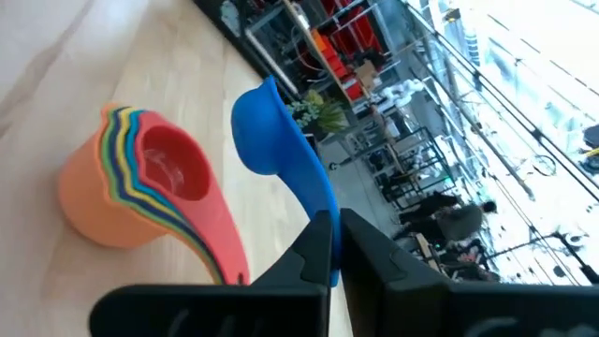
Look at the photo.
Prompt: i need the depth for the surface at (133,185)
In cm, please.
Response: I'd say 16.9cm.

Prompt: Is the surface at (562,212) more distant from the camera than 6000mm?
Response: Nope

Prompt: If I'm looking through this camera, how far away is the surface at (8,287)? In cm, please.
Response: I'd say 15.0cm.

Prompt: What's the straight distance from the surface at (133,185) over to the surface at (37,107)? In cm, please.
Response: My estimate is 10.7cm.

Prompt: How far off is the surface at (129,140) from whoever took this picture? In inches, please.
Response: The camera is 7.0in from the surface at (129,140).

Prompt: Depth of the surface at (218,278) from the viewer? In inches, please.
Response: Approximately 7.3in.

